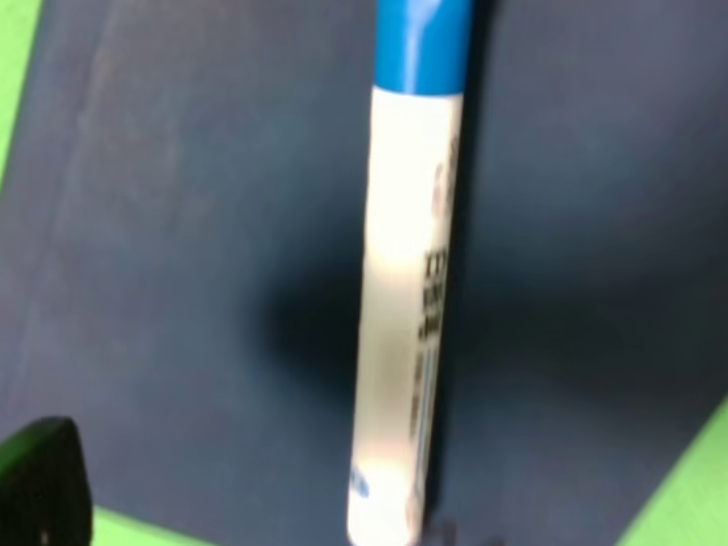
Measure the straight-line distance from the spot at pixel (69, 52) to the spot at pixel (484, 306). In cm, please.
9.9
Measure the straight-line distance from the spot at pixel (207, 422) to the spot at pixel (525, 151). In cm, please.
9.6
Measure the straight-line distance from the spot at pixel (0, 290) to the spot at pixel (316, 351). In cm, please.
7.1
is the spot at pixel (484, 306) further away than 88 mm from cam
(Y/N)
Y.
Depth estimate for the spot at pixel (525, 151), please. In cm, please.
15.9
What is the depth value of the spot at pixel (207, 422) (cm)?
19.1
